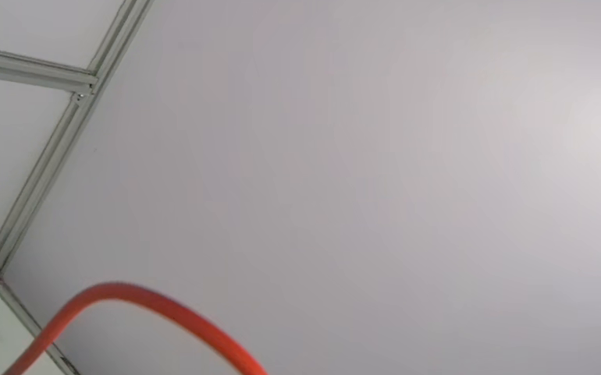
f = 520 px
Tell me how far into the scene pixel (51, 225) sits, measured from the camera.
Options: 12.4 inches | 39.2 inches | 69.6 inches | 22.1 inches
39.2 inches
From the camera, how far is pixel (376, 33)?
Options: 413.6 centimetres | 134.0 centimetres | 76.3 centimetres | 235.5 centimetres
76.3 centimetres
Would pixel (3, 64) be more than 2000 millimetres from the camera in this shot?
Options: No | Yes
No
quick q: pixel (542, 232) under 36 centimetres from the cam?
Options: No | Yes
No
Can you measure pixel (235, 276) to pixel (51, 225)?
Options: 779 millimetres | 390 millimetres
390 millimetres
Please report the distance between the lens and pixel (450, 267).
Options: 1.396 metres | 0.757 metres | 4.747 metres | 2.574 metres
0.757 metres
